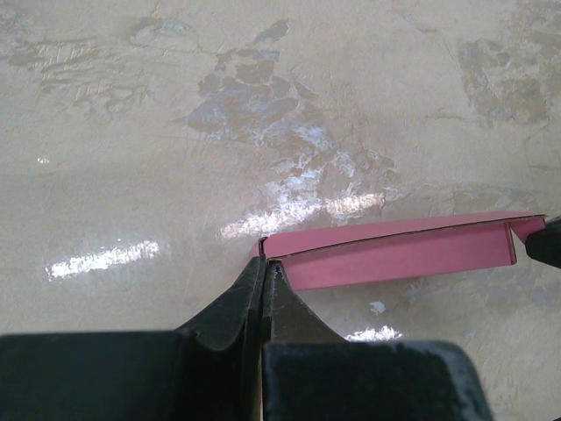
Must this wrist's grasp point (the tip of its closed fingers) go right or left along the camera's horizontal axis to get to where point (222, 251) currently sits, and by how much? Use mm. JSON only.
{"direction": "left", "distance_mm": 35}

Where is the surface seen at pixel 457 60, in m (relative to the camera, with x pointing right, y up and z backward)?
(0.144, 0.129, -0.286)

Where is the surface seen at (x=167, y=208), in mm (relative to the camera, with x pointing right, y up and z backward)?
(-80, 3, -229)

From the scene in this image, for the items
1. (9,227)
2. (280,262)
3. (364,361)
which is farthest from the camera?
(9,227)

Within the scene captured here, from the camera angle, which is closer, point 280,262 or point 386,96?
point 280,262

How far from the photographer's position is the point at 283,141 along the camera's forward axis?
0.250 meters

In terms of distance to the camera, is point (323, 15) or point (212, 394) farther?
point (323, 15)

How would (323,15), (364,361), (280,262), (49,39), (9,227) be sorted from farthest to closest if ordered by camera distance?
(323,15), (49,39), (9,227), (280,262), (364,361)

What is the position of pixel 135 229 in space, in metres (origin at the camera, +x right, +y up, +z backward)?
(-0.099, -0.011, -0.224)

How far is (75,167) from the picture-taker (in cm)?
22.6

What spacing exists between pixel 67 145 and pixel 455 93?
0.971ft

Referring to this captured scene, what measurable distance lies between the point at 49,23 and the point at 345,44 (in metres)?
0.220

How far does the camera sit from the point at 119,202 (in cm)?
22.6

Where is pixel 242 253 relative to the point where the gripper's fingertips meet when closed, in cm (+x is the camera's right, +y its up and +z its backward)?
(-2.1, -0.2, -8.2)

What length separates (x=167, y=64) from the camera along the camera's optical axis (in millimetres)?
249

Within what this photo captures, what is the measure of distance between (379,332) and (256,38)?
0.775 ft

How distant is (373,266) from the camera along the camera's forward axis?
155 millimetres

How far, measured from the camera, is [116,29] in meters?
0.249

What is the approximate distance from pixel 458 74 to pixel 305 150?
151mm

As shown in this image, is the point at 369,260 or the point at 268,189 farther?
the point at 268,189

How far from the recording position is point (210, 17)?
0.262 m

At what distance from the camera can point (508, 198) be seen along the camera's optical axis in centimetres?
26.7

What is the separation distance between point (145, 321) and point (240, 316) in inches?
6.06

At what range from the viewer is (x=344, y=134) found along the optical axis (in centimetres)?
25.8

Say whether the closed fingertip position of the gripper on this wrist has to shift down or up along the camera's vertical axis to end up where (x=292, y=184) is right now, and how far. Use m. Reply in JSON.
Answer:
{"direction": "up", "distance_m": 0.045}

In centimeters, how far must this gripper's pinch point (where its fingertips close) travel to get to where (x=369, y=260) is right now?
4.6

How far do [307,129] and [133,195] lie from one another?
131 millimetres
